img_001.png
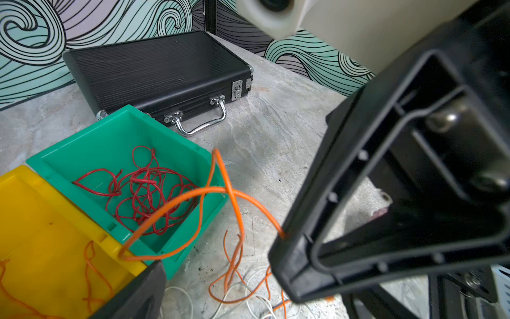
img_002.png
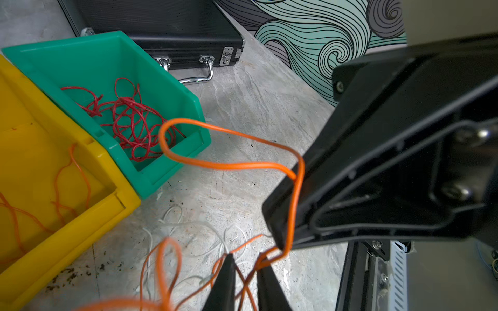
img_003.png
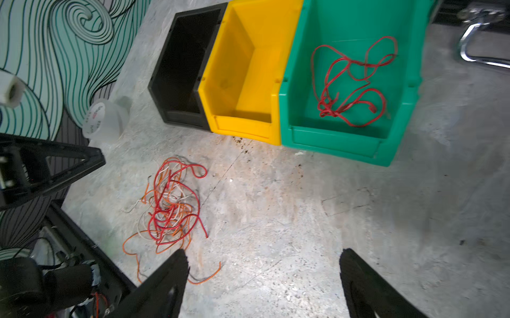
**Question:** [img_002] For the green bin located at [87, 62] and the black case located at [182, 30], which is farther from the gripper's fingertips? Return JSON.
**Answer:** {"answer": "black case"}

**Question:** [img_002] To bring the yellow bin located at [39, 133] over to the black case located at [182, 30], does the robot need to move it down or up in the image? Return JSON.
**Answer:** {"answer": "up"}

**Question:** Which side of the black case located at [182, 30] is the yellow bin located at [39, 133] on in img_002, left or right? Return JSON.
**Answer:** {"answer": "left"}

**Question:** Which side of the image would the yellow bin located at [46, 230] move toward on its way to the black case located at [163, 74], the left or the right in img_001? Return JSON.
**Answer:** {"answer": "right"}

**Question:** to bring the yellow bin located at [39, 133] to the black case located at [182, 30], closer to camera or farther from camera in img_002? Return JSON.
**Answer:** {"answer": "farther"}

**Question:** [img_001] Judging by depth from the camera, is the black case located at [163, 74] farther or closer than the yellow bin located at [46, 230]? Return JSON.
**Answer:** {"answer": "farther"}

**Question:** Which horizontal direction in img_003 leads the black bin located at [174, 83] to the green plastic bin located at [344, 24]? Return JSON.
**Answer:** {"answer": "right"}

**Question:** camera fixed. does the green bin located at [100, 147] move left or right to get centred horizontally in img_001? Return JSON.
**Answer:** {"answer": "right"}

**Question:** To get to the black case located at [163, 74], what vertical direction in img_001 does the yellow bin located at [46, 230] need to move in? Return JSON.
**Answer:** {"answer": "up"}

